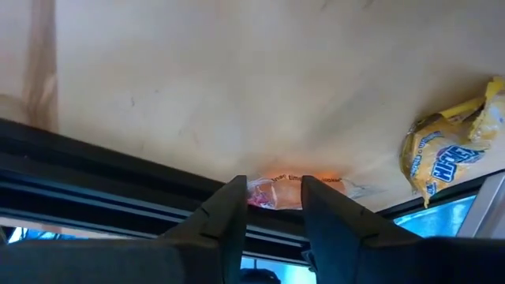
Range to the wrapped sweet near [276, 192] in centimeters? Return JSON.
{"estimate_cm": 12}
